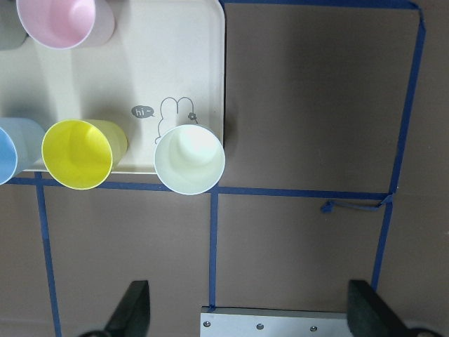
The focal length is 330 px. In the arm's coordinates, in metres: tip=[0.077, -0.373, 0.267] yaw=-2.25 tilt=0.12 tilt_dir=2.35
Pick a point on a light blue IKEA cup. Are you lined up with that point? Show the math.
Light blue IKEA cup: at (21, 133)
Going straight down, the gripper lands at: (239, 163)
Error right in the image ≈ -0.249 m
Error up in the image ≈ 0.052 m
Image right, in the arm's axes = (cos(yaw), sin(yaw)) = (cos(-2.25), sin(-2.25)) = (-0.628, -0.778)
Image up, in the arm's axes = (-sin(yaw), cos(yaw)) = (0.778, -0.628)
Move = error right * image right + error up * image up = -0.249 * (-0.628, -0.778) + 0.052 * (0.778, -0.628) = (0.197, 0.161) m
Goal = tip + move = (0.077, -0.373) + (0.197, 0.161) = (0.274, -0.212) m
Length of the move = sqrt(0.197^2 + 0.161^2) = 0.254 m
Lined up (within 0.02 m)? 0.254 >= 0.02, so no
